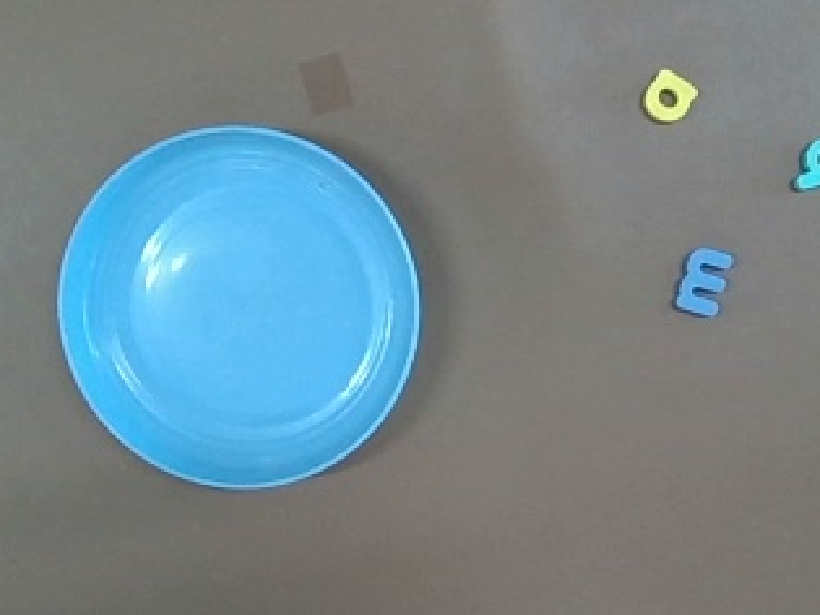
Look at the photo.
Q: To put the blue plate at <240, 308> at the image centre by turning the camera, should the camera turn left or right?
A: left
Q: When the blue plate at <240, 308> is dragged toward the photo's centre, which side of it trails, right or left?
A: left
